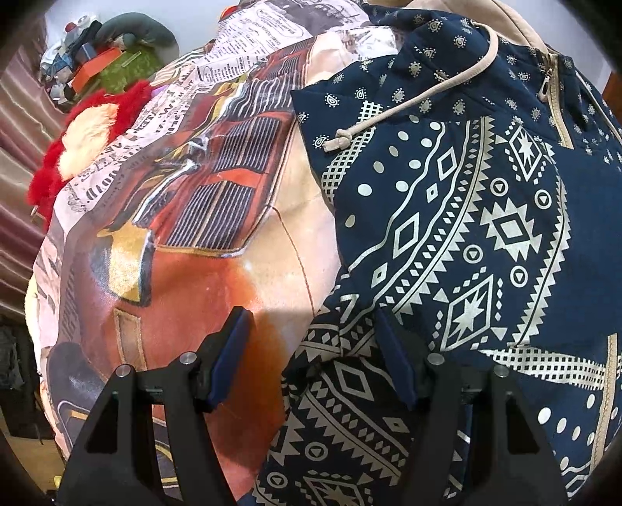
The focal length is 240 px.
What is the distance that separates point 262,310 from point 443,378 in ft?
0.304

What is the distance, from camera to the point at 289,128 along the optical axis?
0.154m

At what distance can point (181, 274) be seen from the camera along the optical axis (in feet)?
0.353

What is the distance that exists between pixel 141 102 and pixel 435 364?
18.31 inches

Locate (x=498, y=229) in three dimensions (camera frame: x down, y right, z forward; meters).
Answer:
(-0.012, 0.106, 0.105)

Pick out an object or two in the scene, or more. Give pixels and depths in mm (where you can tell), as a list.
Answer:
- stuffed toy (81, 132)
- bed (186, 241): 113 mm

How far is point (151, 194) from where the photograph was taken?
118 millimetres

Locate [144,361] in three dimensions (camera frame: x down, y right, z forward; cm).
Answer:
(5.5, -8.4, 8.9)

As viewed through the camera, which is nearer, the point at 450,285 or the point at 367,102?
the point at 450,285

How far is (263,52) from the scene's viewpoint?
226 mm

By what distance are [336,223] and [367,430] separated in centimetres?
11.7

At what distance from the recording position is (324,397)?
0.105 m

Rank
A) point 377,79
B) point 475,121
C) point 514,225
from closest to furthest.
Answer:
point 514,225 → point 475,121 → point 377,79

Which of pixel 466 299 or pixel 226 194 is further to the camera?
pixel 226 194

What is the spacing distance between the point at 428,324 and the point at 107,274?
0.542ft

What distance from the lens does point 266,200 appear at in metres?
0.141

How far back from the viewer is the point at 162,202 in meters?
0.117

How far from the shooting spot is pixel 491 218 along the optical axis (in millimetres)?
109
